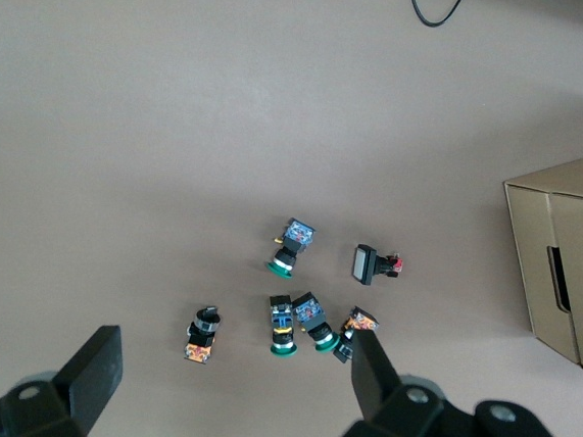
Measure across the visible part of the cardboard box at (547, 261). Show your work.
Real size: about 24.0 cm
Endpoints: (547, 170), (547, 344)
Size in pixels = 344 - 170 = 174 px
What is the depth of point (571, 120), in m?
0.545
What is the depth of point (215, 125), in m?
0.532
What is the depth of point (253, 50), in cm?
52.4
